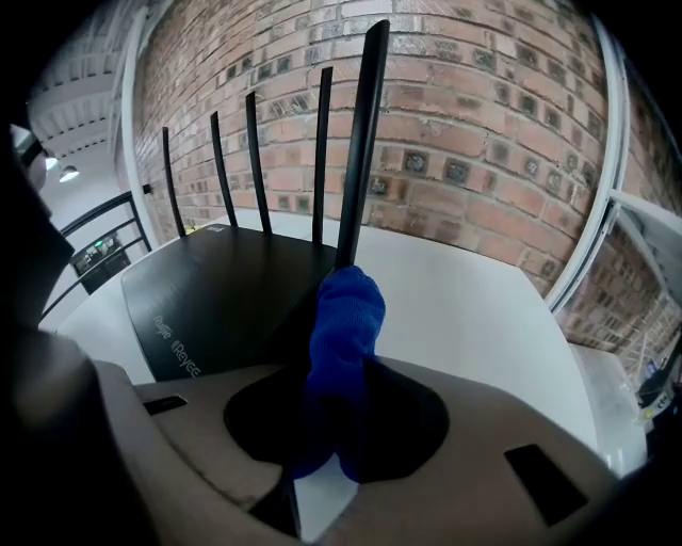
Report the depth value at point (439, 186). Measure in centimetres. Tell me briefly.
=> Point (439, 186) is at a depth of 26.1 cm.
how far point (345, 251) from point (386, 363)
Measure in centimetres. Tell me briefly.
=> As the crow flies, point (345, 251) to point (386, 363) is 7.2 cm.
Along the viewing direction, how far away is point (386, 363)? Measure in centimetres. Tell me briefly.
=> Point (386, 363) has a depth from the camera of 8.3 cm.
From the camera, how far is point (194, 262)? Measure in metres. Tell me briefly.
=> Measured from the camera, point (194, 262) is 0.143 m away.
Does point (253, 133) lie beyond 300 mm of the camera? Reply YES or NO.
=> NO
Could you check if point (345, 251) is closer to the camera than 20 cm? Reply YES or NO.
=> YES
